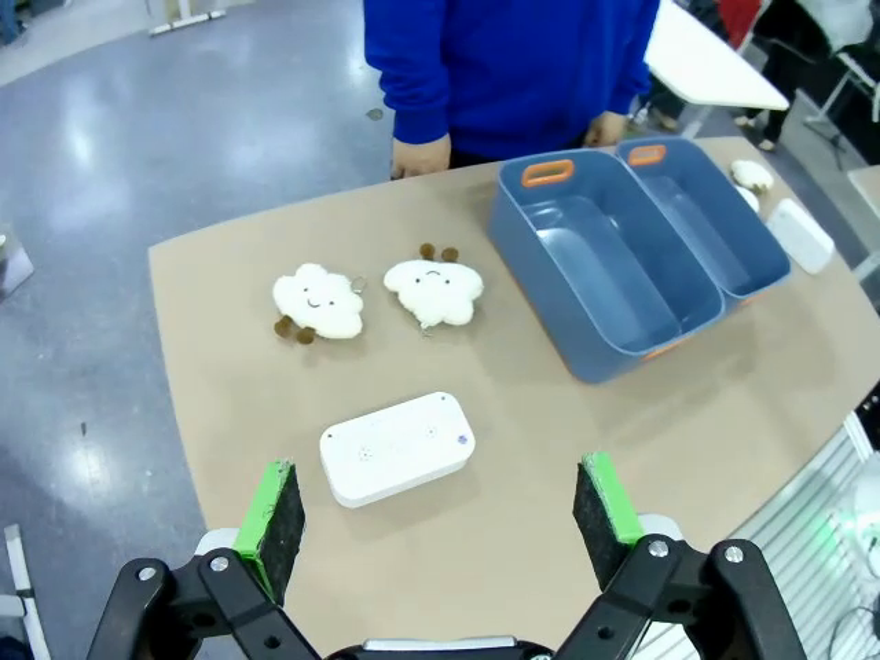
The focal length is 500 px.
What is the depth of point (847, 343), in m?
0.69
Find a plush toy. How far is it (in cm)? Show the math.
Pixel: (437, 289)
Edges: (413, 259), (468, 321)
Size in pixels = sqrt((468 - 413)**2 + (321 - 259)**2) = 83 px
True size ~ 9.3 cm
Distance = focal length * true size / size in pixels = 500 * 9.3 / 83 = 56.0 cm
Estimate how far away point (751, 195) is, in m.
0.75
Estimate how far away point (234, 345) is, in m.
0.51
